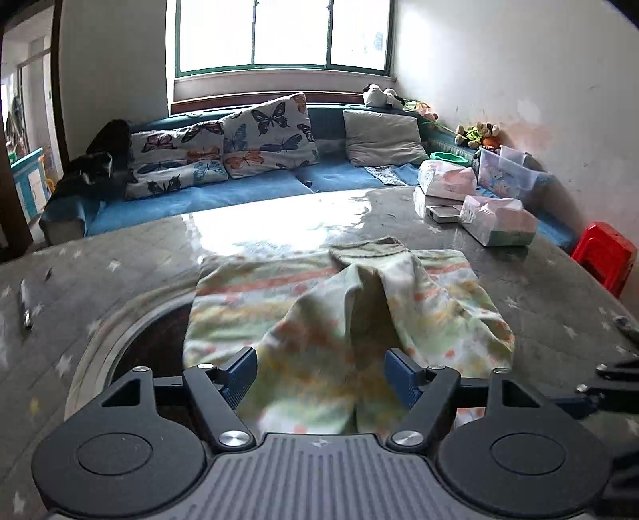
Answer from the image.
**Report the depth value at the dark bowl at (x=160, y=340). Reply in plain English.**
Roughly 0.256 meters from the viewpoint.

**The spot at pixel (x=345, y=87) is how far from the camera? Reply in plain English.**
Approximately 2.344 meters.

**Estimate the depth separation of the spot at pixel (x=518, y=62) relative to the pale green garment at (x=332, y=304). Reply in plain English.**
That's about 0.990 meters.

